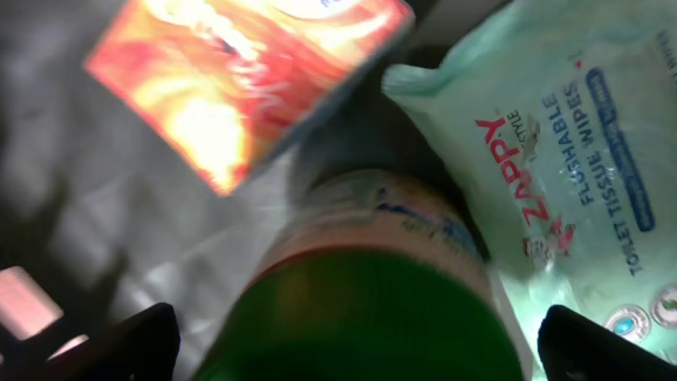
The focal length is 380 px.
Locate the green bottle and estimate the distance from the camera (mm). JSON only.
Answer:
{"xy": [376, 273], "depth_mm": 67}

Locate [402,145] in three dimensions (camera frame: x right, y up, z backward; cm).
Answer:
(2.1, 1.5, -12.6)

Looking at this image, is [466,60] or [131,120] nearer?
[466,60]

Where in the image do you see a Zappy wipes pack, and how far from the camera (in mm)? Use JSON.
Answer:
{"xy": [599, 156], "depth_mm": 97}

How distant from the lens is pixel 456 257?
82 mm

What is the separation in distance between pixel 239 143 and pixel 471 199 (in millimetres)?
68

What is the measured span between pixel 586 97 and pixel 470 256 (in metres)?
0.051

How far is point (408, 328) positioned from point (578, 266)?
0.078m

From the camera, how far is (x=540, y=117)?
9.6 centimetres

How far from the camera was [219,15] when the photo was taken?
3.68 inches

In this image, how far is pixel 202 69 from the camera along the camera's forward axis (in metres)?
0.098

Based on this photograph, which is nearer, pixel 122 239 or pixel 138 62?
pixel 138 62

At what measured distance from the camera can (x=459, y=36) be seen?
0.366 ft

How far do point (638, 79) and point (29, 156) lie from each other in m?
0.201

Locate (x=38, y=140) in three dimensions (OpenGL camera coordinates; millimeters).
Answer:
(-111, 19, -145)

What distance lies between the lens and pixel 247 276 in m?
0.155

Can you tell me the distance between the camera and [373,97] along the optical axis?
122mm

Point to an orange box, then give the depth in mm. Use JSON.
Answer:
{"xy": [247, 62], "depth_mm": 96}

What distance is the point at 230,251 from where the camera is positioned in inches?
6.00

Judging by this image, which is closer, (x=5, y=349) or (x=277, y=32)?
(x=277, y=32)
